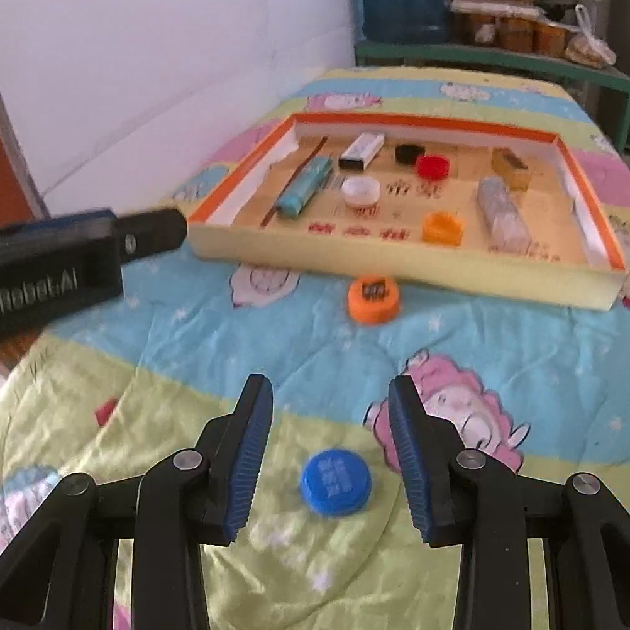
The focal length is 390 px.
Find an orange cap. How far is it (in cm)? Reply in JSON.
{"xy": [374, 297], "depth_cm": 22.2}
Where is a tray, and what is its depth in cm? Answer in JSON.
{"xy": [403, 268], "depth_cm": 23.4}
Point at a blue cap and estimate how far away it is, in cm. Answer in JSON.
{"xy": [336, 481], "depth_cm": 14.5}
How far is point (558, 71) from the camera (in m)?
0.79
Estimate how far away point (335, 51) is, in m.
0.80
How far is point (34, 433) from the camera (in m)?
0.17
